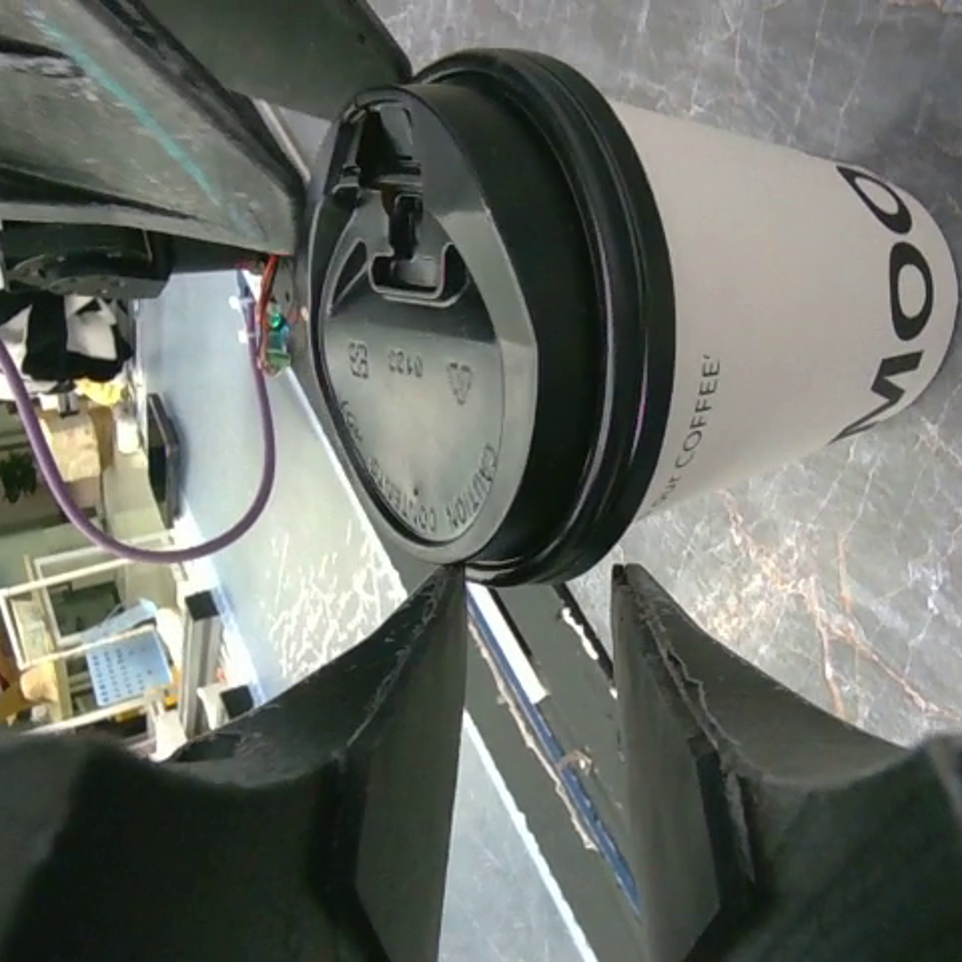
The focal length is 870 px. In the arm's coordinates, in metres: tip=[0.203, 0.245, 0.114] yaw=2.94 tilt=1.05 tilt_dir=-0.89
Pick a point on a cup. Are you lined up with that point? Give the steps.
Cup: at (630, 299)
Spot straight below the gripper: (896, 475)
Offset right in the picture: about 0.024 m (as if seen from straight overhead; perspective puts the point's pixel left of the landing spot)
Offset up in the picture: about 0.049 m
Picture right, in the arm's axes = (cos(yaw), sin(yaw)) = (cos(2.94), sin(2.94)) = (-0.980, 0.200)
Picture up, in the arm's axes = (-sin(yaw), cos(yaw)) = (-0.200, -0.980)
Move = offset right * picture right + offset up * picture up = 0.024 * (-0.980, 0.200) + 0.049 * (-0.200, -0.980) = (-0.033, -0.043) m
Goal = tip + move = (0.203, 0.245) + (-0.033, -0.043) = (0.170, 0.202) m
Length of the move = sqrt((-0.033)^2 + (-0.043)^2) = 0.054 m
Lined up (within 0.02 m)? 0.054 >= 0.02, so no
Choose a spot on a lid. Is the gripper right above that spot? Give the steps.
Lid: at (447, 261)
Spot straight below the gripper: (896, 475)
Offset right in the picture: about 0.000 m
Offset up in the picture: about 0.053 m
Picture right, in the arm's axes = (cos(yaw), sin(yaw)) = (cos(2.94), sin(2.94)) = (-0.980, 0.200)
Picture up, in the arm's axes = (-sin(yaw), cos(yaw)) = (-0.200, -0.980)
Move = offset right * picture right + offset up * picture up = 0.000 * (-0.980, 0.200) + 0.053 * (-0.200, -0.980) = (-0.011, -0.052) m
Goal = tip + move = (0.203, 0.245) + (-0.011, -0.052) = (0.192, 0.193) m
Length of the move = sqrt((-0.011)^2 + (-0.052)^2) = 0.053 m
Lined up (within 0.02 m)? 0.053 >= 0.02, so no
